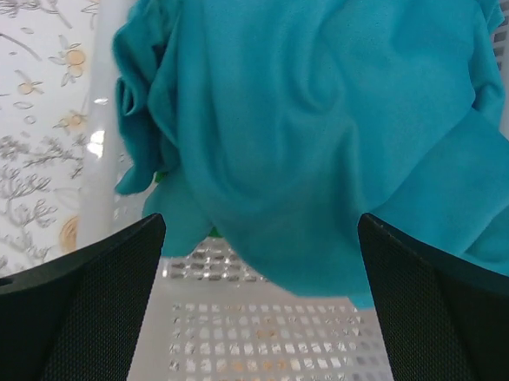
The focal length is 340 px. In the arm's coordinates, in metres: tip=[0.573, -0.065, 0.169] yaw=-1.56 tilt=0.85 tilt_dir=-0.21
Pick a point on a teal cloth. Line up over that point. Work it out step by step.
Teal cloth: at (302, 98)
Where the gripper would land: (250, 213)
Offset right in the picture ≈ 0.024 m
Offset up in the picture ≈ 0.056 m
Picture right, in the arm's axes = (cos(yaw), sin(yaw)) = (cos(-1.56), sin(-1.56)) = (0.011, -1.000)
Picture up, in the arm's axes = (-sin(yaw), cos(yaw)) = (1.000, 0.011)
Move = offset right · picture right + offset up · picture up = 0.024 · (0.011, -1.000) + 0.056 · (1.000, 0.011) = (0.056, -0.023) m
New position = tip + move = (0.573, -0.065) + (0.056, -0.023) = (0.629, -0.088) m
Length of the move = √(0.056² + (-0.023)²) = 0.061 m
Lined up already (within 0.02 m)? 0.061 ≥ 0.02, so no
